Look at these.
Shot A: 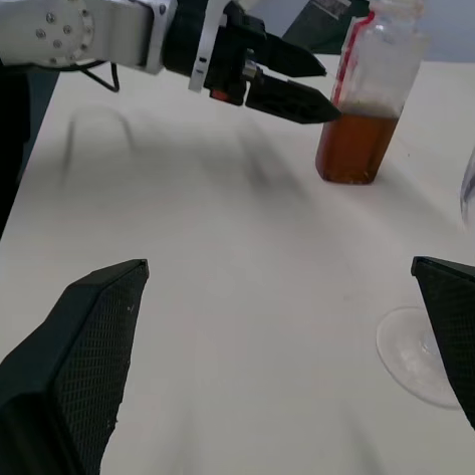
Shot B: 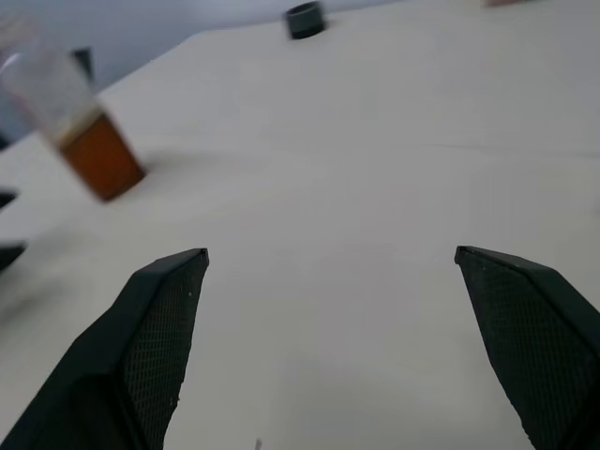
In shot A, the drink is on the right.
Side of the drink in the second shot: left.
